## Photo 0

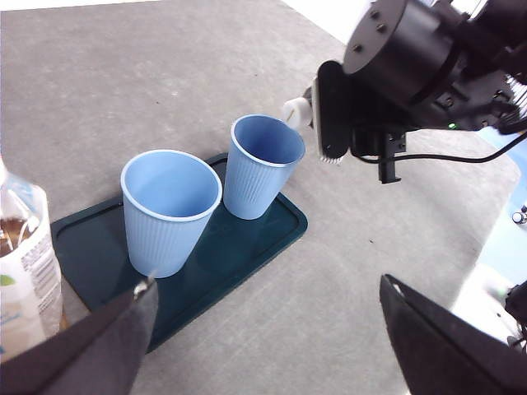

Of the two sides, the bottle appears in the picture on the left.
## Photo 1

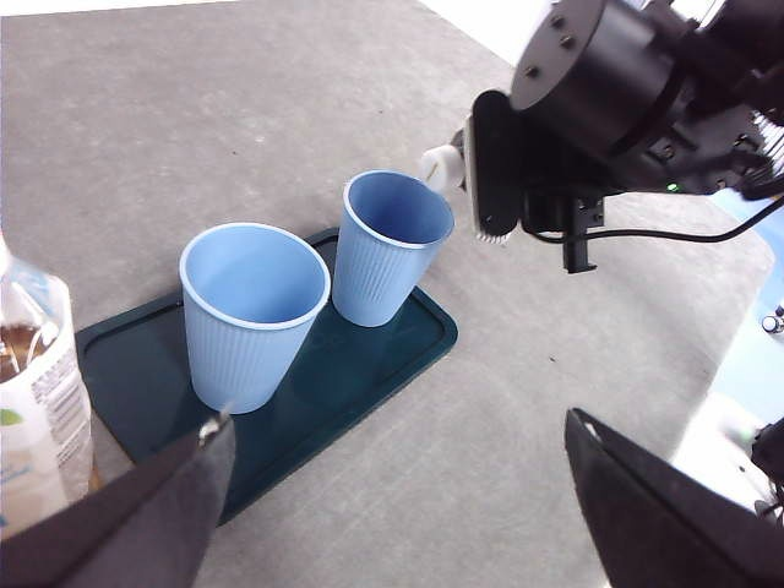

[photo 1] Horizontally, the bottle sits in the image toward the left.
